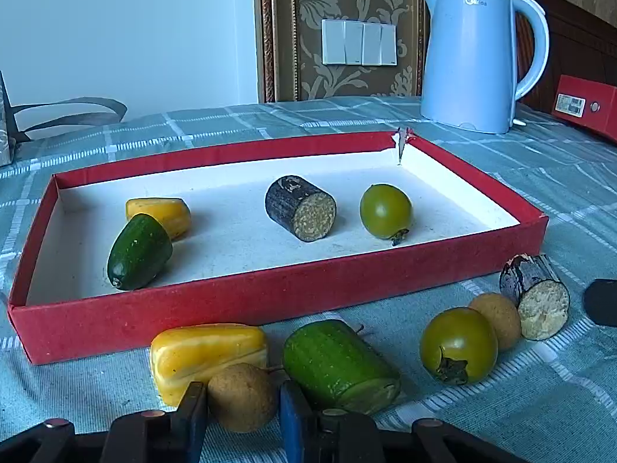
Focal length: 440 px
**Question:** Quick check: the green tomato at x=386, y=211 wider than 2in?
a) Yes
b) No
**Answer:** b)

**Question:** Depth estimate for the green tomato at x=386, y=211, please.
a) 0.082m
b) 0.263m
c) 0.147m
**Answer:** b)

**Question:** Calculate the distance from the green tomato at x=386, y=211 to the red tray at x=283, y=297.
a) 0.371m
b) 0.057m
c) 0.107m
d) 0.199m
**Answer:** c)

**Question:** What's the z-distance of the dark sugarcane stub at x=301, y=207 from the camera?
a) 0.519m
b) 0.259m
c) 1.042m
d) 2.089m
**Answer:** b)

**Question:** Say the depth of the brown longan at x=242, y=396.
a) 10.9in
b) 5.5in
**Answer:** b)

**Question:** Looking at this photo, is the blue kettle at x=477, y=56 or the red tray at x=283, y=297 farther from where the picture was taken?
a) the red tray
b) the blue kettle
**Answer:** b)

